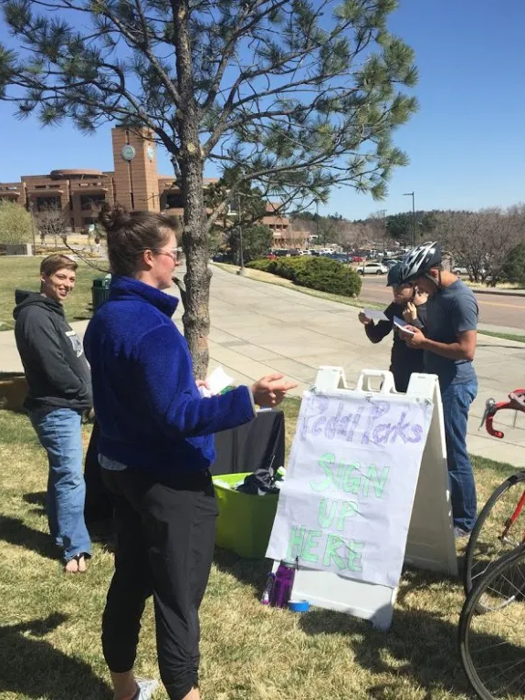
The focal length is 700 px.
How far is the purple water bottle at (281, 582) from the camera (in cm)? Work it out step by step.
Endpoints: (287, 563), (278, 607)
Real size ≈ 23.0 cm
Apparent size = √((287 - 278)² + (607 - 563)²) = 45 px
Distance from the camera = focal length × real size / apparent size = 700 × 23.0 / 45 = 357.8 cm
